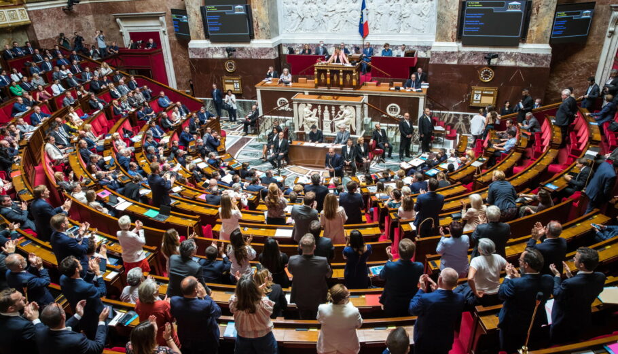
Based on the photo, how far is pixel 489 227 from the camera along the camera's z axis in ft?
15.1

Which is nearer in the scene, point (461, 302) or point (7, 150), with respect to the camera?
point (461, 302)

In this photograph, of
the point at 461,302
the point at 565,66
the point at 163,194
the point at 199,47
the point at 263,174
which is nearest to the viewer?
the point at 461,302

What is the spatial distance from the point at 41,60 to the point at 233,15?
7.53m

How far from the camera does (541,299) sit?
3.46m

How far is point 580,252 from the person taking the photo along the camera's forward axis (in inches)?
140

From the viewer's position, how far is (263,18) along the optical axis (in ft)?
53.6

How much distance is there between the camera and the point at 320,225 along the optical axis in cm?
455

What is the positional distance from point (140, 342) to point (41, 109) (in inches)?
473

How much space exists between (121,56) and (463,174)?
16.6 metres

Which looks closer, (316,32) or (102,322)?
(102,322)

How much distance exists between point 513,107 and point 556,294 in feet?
38.7

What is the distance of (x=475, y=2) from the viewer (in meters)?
13.4

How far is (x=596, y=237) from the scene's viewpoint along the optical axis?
5.26 meters

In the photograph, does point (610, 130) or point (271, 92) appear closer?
point (610, 130)

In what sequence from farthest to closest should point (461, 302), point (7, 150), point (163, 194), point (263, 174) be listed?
point (263, 174)
point (7, 150)
point (163, 194)
point (461, 302)

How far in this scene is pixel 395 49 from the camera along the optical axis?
53.7 ft

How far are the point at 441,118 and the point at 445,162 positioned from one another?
558 centimetres

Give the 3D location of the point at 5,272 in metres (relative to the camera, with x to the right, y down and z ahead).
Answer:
(-3.26, 1.03, 4.35)

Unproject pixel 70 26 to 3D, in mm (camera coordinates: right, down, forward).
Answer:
(-10686, -6768, 18156)

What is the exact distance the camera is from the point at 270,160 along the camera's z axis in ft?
40.2

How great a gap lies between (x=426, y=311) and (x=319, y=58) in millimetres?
14008

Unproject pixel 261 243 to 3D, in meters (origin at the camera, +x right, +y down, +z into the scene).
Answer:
(-0.71, 1.00, 6.08)
